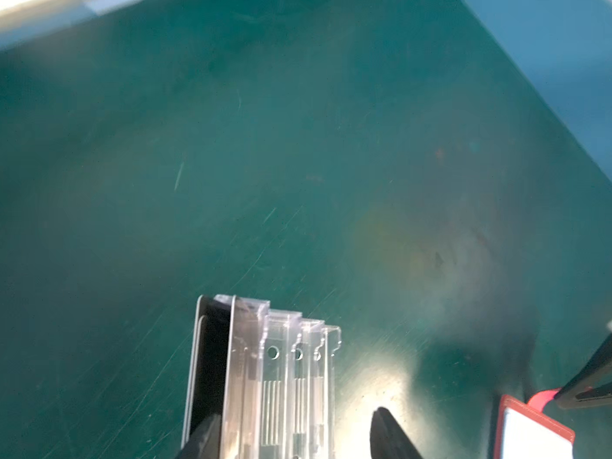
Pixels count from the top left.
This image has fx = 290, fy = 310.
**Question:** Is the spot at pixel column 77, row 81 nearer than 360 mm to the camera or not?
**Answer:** yes

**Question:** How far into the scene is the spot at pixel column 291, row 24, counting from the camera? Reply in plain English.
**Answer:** About 307 mm from the camera.

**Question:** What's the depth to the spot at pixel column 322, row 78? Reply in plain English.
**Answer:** 303 mm or so.

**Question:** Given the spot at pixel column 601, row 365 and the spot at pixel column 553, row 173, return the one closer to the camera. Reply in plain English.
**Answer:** The closer one is the spot at pixel column 601, row 365.

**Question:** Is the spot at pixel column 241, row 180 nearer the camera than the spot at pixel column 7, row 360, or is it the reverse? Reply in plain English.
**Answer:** The spot at pixel column 7, row 360 is closest.

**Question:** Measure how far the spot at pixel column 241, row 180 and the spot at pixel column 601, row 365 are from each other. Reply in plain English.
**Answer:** Somewhere around 351 mm.

